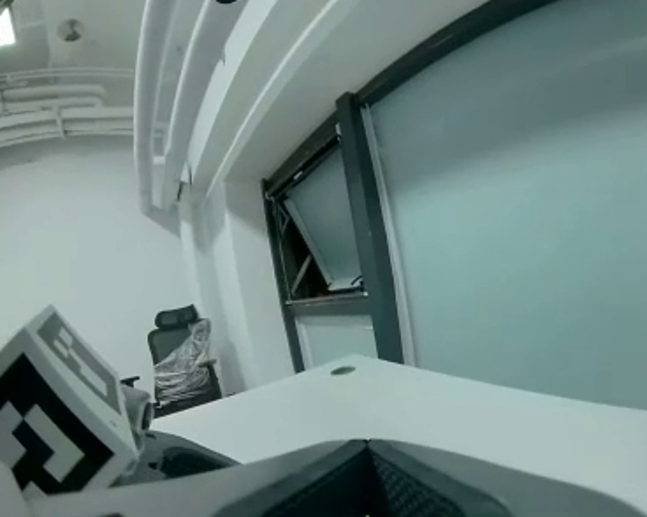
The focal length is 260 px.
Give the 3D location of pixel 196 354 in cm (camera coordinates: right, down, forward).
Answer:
(-97.9, 68.3, 185.2)

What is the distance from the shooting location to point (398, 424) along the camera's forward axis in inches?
14.15

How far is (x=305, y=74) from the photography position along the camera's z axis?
938 mm

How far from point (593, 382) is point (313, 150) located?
4.763 ft

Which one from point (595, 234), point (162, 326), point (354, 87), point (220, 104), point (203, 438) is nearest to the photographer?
point (203, 438)

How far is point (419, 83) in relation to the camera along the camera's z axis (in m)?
0.897

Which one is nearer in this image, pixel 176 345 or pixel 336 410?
pixel 336 410

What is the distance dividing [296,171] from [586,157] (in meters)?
1.300

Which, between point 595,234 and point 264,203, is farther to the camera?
point 264,203

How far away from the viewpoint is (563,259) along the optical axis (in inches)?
21.84

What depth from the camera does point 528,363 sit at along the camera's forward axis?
2.059ft

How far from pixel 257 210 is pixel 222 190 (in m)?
0.260

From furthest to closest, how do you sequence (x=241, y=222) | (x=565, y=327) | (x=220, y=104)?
(x=241, y=222) > (x=220, y=104) > (x=565, y=327)

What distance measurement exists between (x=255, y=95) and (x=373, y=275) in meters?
1.043

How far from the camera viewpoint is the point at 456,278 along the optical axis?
2.764 ft

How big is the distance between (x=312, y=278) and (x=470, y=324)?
1.243 metres

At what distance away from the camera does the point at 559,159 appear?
0.551 m

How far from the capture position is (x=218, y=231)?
1.936 meters

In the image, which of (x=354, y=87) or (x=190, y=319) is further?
(x=190, y=319)

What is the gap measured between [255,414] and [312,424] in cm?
15.7

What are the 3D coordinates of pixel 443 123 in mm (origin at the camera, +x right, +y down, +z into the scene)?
(394, -477, 839)

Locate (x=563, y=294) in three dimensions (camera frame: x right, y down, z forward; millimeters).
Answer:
(650, 69, 552)

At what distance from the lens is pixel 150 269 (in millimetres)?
2254
